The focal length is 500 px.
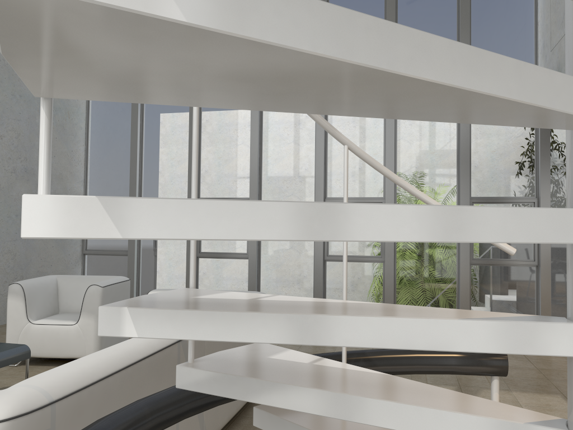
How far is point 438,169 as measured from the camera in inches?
250

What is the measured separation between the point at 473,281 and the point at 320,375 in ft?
18.0

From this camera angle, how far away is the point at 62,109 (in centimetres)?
700

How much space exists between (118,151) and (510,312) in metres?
5.83

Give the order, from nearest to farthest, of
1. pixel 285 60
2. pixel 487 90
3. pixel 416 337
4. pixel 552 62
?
pixel 285 60 < pixel 487 90 < pixel 416 337 < pixel 552 62

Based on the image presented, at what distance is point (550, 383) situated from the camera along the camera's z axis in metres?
3.87

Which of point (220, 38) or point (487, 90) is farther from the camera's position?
point (487, 90)

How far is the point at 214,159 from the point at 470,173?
3.45m

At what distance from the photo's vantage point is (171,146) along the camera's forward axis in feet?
23.7

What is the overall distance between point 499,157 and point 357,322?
591 cm

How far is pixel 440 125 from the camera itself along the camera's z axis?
6367 mm

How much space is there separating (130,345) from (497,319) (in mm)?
1423

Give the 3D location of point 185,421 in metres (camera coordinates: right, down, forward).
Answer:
(-0.45, 0.92, 2.21)

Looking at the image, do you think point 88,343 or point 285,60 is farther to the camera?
point 88,343

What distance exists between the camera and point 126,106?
740 cm

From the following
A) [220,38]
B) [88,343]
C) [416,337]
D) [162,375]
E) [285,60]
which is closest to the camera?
[220,38]

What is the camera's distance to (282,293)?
266 inches

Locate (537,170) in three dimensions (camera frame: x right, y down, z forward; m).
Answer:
(3.06, -0.54, 6.06)

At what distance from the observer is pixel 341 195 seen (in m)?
6.62

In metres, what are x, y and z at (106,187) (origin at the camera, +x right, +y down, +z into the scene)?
(-2.69, -0.41, 7.43)

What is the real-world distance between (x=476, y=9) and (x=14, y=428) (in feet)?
22.1

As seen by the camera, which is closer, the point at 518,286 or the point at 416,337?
the point at 416,337

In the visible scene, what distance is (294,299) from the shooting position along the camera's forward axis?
1139 millimetres
